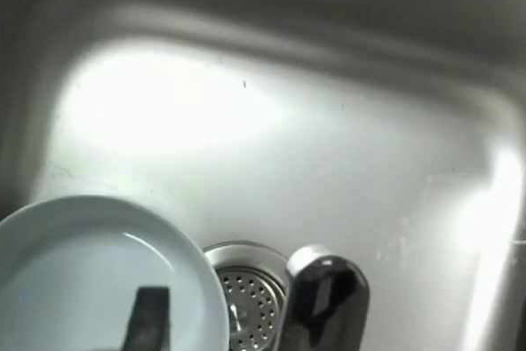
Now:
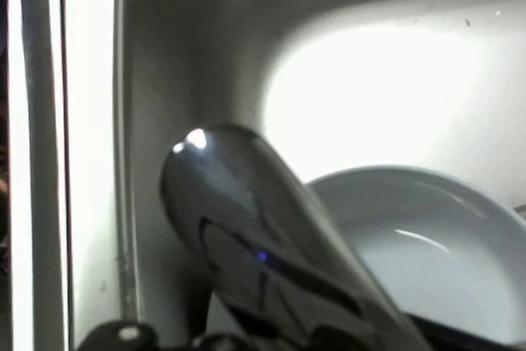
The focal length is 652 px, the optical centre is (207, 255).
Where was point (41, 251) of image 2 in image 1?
out of view
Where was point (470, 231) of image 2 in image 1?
[185, 257]
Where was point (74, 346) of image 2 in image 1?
out of view
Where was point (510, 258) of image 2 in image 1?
[205, 286]
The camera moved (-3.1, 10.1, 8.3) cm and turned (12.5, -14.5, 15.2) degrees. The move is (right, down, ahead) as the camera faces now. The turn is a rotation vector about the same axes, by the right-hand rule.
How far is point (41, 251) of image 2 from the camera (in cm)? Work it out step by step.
Match in image 1: out of view, so can't triangulate
Depth ≈ 27.9 cm
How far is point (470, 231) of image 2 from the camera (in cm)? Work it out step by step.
Match in image 1: (185, 257)
Lens distortion: small
With the camera's turn undone = (185, 257) rotated by (-12.5, 14.5, -15.2) degrees = (374, 386)
Disparity in y = 386 - 231 = 155 px
Pixels from centre = 386 - 255 = 131 px
Depth = (focal length × move down - pixels from centre × move ahead) / disparity = (652 × 10.1 - 131 × 8.3) / 155 = (6585.2 - 1087.3) / 155 = 5497.9 / 155 = 35.5 cm
